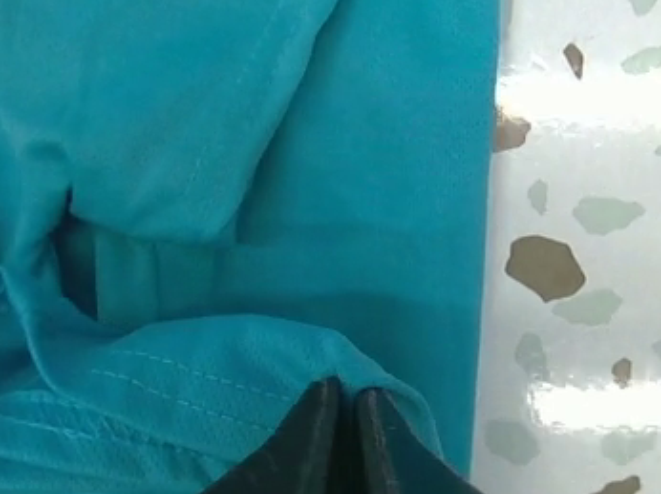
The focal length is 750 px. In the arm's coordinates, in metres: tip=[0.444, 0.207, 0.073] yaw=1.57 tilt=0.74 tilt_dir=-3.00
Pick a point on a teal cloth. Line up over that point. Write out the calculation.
Teal cloth: at (109, 130)
Spot straight below the gripper: (370, 350)
Offset right in the image ≈ -0.060 m
Offset up in the image ≈ 0.055 m
Image right, in the arm's axes = (cos(yaw), sin(yaw)) = (cos(1.57), sin(1.57)) = (0.001, 1.000)
Image up, in the arm's axes = (-sin(yaw), cos(yaw)) = (-1.000, 0.001)
Move = offset right · image right + offset up · image up = -0.060 · (0.001, 1.000) + 0.055 · (-1.000, 0.001) = (-0.055, -0.060) m
Target = tip + move = (0.444, 0.207) + (-0.055, -0.060) = (0.389, 0.147) m
Distance to move = √((-0.055)² + (-0.060)²) = 0.081 m
Lined up to begin with (within 0.02 m)? 0.081 ≥ 0.02, so no
